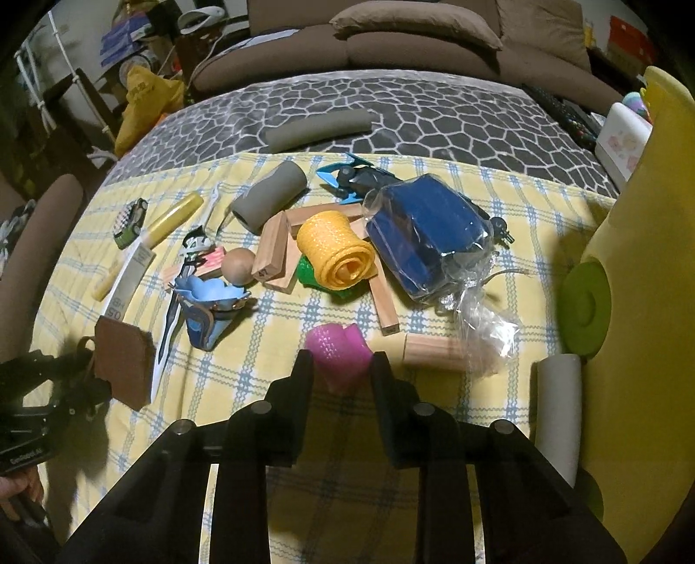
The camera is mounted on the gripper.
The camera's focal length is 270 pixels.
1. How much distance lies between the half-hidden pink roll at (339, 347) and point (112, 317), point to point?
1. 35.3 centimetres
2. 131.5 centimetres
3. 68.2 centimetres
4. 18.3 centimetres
4.
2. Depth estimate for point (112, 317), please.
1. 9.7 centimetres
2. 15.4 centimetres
2.
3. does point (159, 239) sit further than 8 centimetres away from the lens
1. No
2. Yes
2.
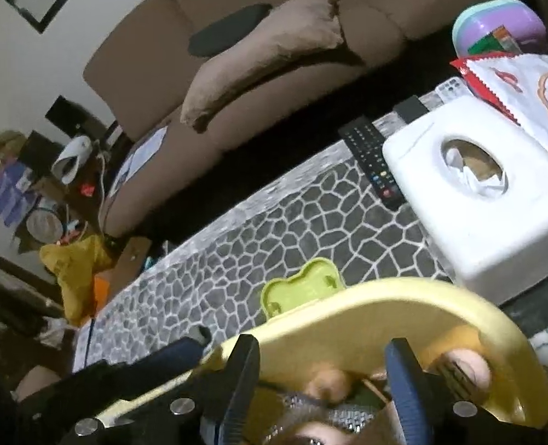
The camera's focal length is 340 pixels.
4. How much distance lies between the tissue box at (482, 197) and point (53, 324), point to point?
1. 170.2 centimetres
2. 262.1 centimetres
1.
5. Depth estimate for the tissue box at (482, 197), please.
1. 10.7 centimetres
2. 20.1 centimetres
2.
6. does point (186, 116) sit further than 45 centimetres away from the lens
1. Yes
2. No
1.
